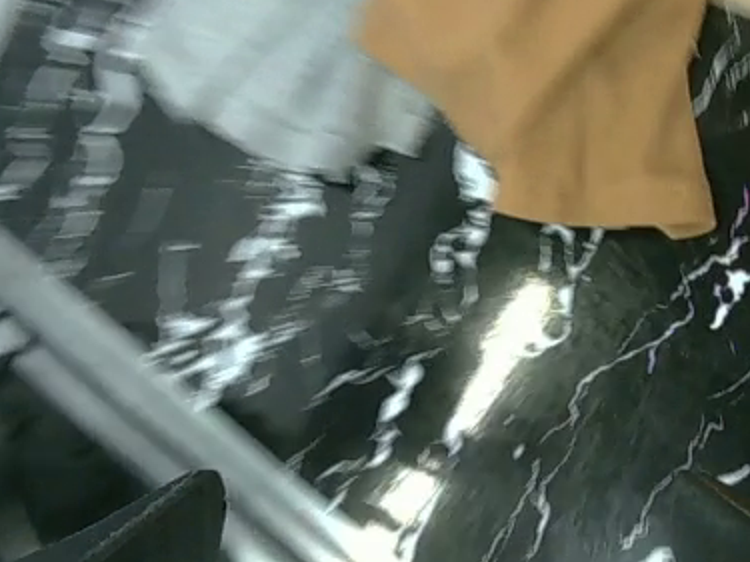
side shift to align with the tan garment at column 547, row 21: 3.7 cm right
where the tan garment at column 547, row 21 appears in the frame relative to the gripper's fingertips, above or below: above
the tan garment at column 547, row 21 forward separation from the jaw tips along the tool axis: 21.1 cm
